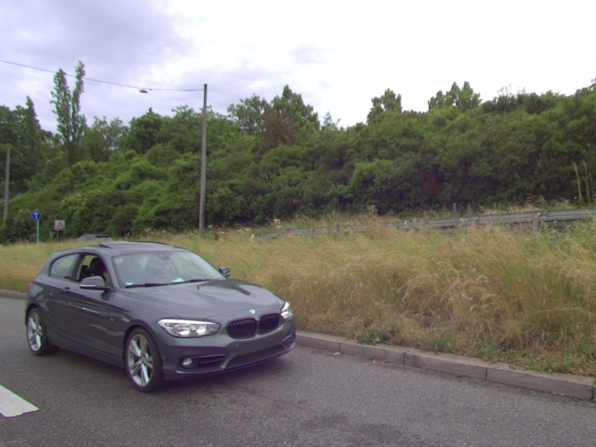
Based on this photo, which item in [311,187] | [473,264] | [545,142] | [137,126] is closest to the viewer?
[473,264]

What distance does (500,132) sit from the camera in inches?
941

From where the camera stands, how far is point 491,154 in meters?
23.7

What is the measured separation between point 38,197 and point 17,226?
409 inches

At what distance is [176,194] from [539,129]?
96.2 feet

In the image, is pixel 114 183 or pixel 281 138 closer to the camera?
pixel 281 138

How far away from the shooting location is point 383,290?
715 cm

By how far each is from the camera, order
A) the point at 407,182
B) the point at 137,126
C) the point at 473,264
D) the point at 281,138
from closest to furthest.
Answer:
the point at 473,264, the point at 407,182, the point at 281,138, the point at 137,126

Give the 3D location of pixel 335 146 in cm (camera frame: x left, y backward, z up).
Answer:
(-272, -3396, 529)

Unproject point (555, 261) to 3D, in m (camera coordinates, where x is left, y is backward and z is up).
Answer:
(-3.31, -5.86, -0.48)

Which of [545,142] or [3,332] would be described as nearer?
[3,332]

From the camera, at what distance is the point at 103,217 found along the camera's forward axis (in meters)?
48.0

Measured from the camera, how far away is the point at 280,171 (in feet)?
118

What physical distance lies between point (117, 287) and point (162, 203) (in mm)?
36573

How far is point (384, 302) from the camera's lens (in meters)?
6.92

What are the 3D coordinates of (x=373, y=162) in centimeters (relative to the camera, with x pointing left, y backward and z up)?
(-515, -3243, 404)

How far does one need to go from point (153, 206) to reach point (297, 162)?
15.2m

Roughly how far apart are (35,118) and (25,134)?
290 cm

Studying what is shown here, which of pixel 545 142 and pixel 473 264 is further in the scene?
pixel 545 142

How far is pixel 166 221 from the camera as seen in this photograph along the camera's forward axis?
4081 cm

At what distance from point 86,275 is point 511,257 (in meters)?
5.53

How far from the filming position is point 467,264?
696 centimetres

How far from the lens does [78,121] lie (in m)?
69.0
